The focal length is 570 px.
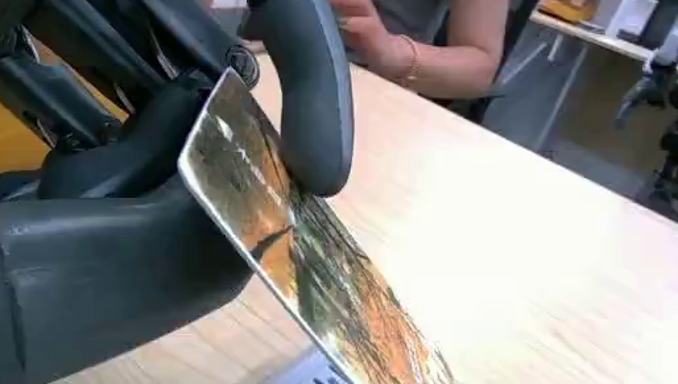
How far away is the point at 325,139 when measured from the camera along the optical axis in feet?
0.420

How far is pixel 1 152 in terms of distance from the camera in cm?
22.1

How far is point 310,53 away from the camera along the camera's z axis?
0.131 metres

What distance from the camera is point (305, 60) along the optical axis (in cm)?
13.1

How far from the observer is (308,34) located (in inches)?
5.17
